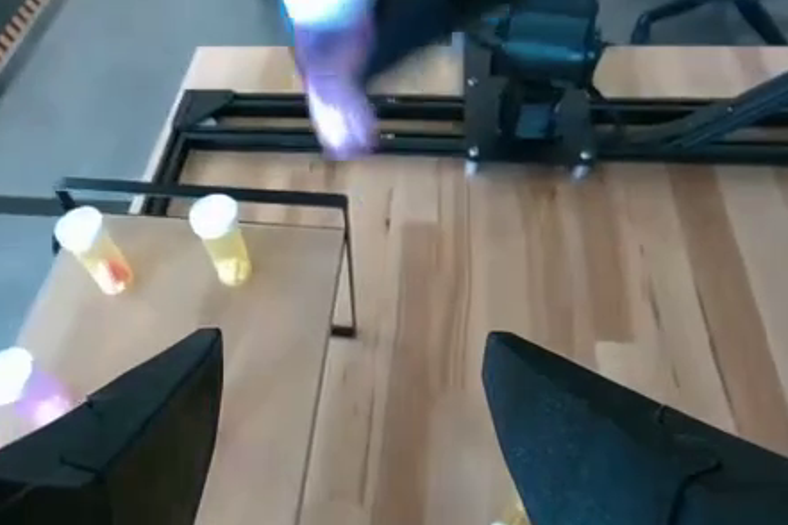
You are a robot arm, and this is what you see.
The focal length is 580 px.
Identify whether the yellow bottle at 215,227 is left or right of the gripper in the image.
Confirmed: left.
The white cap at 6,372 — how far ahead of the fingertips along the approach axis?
Around 15.1 cm to go.
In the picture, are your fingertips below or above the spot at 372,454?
The fingertips appear above the spot at 372,454 in the picture.
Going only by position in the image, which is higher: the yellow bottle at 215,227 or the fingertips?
The yellow bottle at 215,227 is higher in the image.
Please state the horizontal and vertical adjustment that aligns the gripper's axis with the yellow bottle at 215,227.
Move 6.5 cm left and 3.9 cm down.
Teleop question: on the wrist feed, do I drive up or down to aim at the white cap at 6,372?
Down, in the camera frame.
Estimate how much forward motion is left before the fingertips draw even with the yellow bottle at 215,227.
Around 21.2 cm forward.
